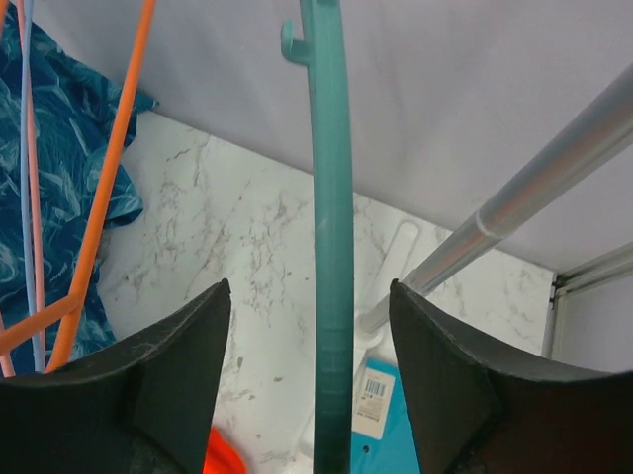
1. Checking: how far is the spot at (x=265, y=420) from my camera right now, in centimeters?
50.1 centimeters
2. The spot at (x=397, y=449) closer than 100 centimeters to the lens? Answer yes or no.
yes
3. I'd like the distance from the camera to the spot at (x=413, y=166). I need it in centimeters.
55.5 centimeters
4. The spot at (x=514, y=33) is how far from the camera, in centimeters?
34.7 centimeters
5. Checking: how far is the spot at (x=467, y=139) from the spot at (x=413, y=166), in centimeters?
9.4 centimeters
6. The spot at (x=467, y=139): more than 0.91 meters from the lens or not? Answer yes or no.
no
